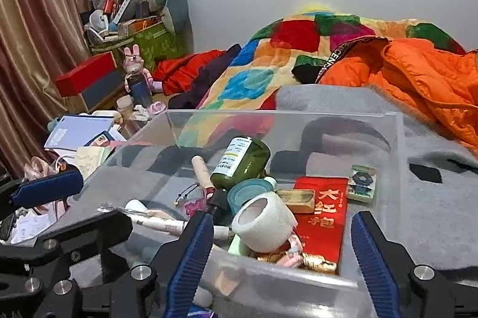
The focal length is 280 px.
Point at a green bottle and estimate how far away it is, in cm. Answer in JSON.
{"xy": [245, 156], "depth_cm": 25.7}
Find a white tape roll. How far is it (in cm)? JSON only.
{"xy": [263, 224], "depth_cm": 17.6}
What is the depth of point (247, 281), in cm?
14.6
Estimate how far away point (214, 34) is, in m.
1.858
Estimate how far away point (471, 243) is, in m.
0.182
